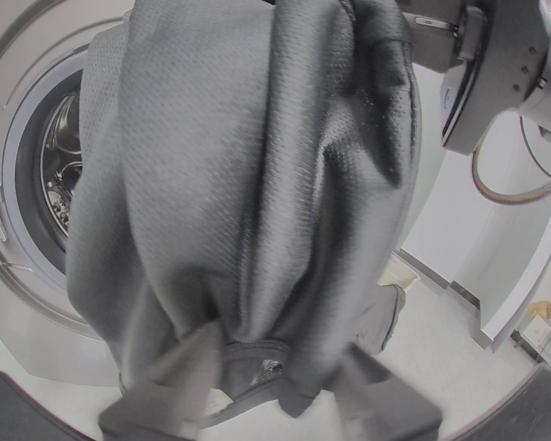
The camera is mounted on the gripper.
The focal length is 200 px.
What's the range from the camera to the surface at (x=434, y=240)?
1851 mm
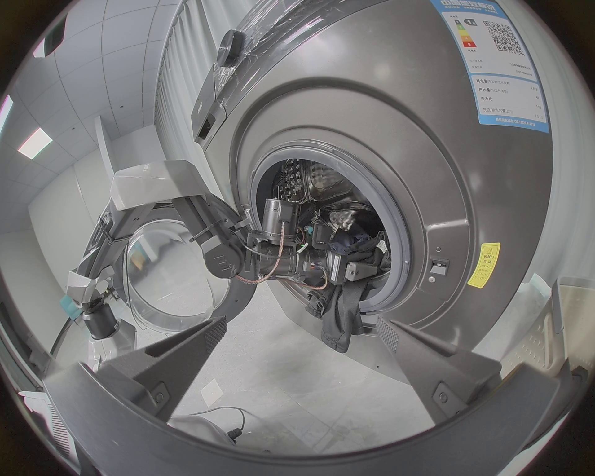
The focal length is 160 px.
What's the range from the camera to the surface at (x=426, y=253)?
145 mm
